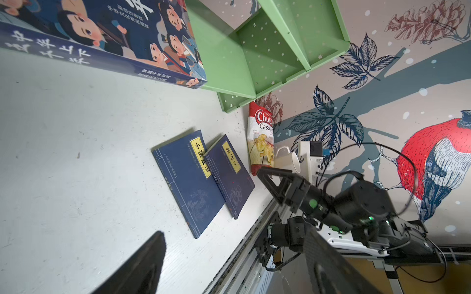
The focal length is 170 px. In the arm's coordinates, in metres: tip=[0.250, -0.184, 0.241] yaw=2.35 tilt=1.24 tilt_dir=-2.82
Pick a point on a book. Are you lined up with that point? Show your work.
Book: pixel (185, 169)
Spot straight below the gripper: (92, 247)
Offset right in the picture ≈ 0.113 m
Offset up in the picture ≈ 0.133 m
Picture right, in the arm's axes = (cos(yaw), sin(yaw)) = (cos(2.35), sin(2.35)) = (-0.703, 0.711)
Picture up, in the arm's axes = (-sin(yaw), cos(yaw)) = (-0.711, -0.703)
Move = offset right × picture right + offset up × picture up = 0.113 × (-0.703, 0.711) + 0.133 × (-0.711, -0.703) = (-0.174, -0.013) m
Target = tip + move = (0.250, -0.184) + (-0.174, -0.013) = (0.076, -0.197) m
Distance to move = √((-0.174)² + (-0.013)²) = 0.174 m
Lined up (within 0.02 m)? 0.174 ≥ 0.02, so no
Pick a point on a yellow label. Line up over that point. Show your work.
Yellow label: pixel (228, 150)
Spot straight below the gripper: (92, 247)
Offset right in the picture ≈ 0.244 m
Offset up in the picture ≈ 0.230 m
Picture right, in the arm's axes = (cos(yaw), sin(yaw)) = (cos(2.35), sin(2.35)) = (-0.703, 0.711)
Picture up, in the arm's axes = (-sin(yaw), cos(yaw)) = (-0.711, -0.703)
Move = offset right × picture right + offset up × picture up = 0.244 × (-0.703, 0.711) + 0.230 × (-0.711, -0.703) = (-0.335, 0.012) m
Target = tip + move = (0.250, -0.184) + (-0.335, 0.012) = (-0.085, -0.172) m
Distance to move = √((-0.335)² + 0.012²) = 0.335 m
Lined up to begin with (within 0.02 m)? 0.335 ≥ 0.02, so no
